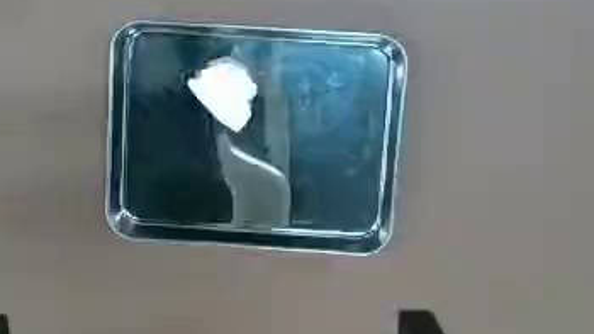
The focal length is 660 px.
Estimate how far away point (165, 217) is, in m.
0.62
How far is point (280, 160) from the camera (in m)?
0.61
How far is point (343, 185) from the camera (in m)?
0.61
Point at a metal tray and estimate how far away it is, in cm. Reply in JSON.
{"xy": [302, 180], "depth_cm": 60.8}
